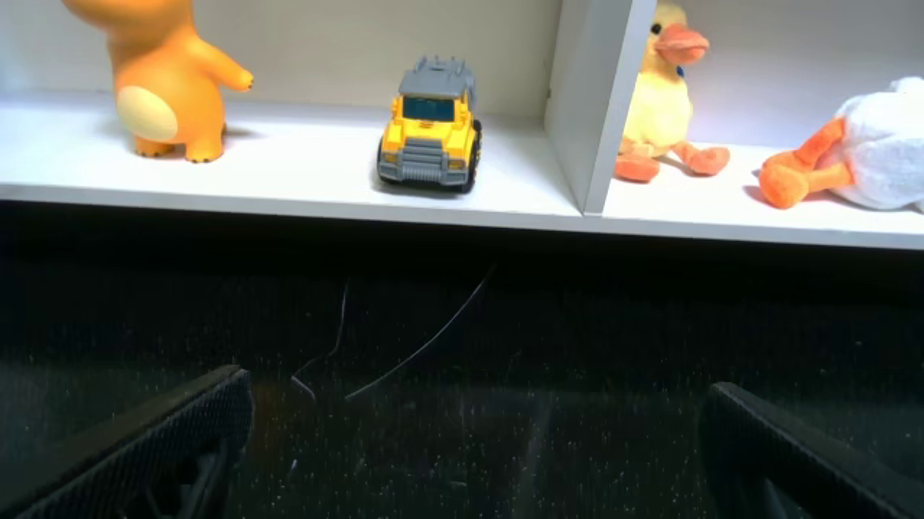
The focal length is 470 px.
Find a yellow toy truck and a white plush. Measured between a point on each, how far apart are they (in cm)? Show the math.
Yellow toy truck: at (430, 142), depth ≈ 28.0 cm
White plush: at (881, 149), depth ≈ 29.6 cm
Gap in the image plane ≈ 28.7 cm
Depth gap = 29.6 − 28.0 = 1.6 cm
Total distance = √(gap in the image plane² + depth gap²) = √(28.7² + 1.6²) = 28.7 cm
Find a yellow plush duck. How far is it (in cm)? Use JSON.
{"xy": [679, 45], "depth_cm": 33.0}
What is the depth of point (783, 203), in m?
0.32
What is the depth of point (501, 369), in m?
0.30
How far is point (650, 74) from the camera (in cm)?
33.8
